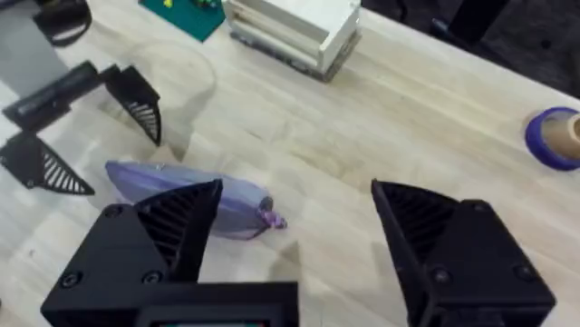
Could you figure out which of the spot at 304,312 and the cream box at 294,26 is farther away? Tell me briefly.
The more distant is the cream box at 294,26.
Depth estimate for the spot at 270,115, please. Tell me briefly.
Roughly 53.5cm.
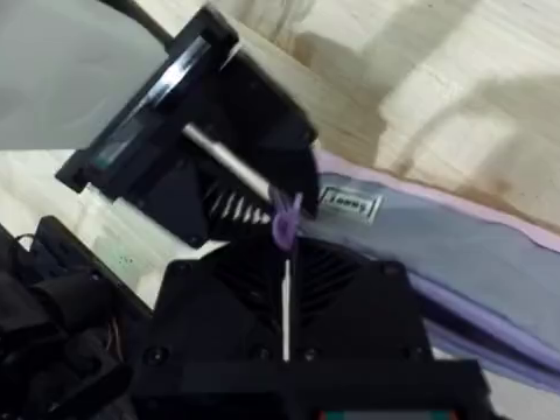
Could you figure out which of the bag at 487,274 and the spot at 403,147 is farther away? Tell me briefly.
The more distant is the spot at 403,147.
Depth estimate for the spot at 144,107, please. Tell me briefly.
Roughly 17.9cm.
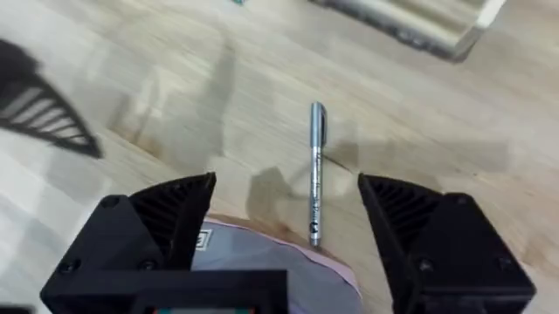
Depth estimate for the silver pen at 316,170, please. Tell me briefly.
Roughly 31.8cm.
